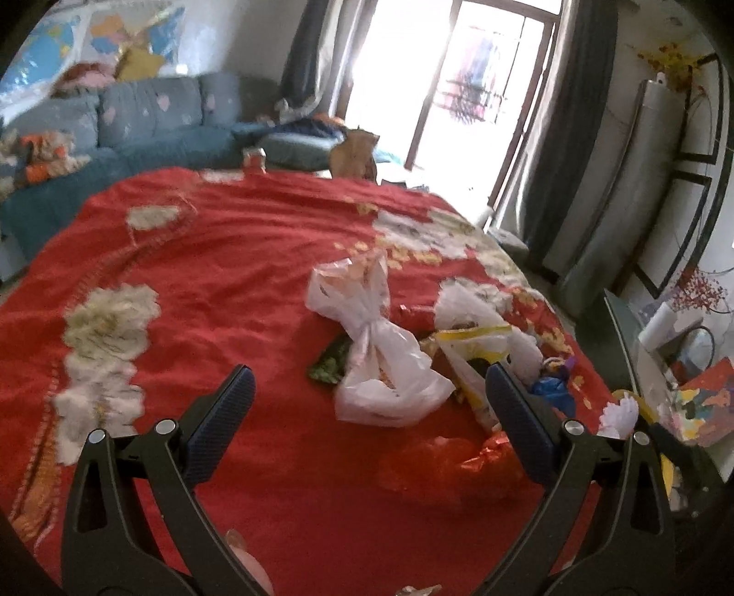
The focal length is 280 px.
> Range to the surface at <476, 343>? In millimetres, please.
212 mm from the camera.
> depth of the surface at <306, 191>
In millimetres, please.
Around 494 mm.
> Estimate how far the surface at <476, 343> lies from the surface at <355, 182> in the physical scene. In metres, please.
They're about 0.53 m apart.
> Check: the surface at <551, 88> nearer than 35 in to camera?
no
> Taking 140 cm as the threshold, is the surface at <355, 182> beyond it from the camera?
no
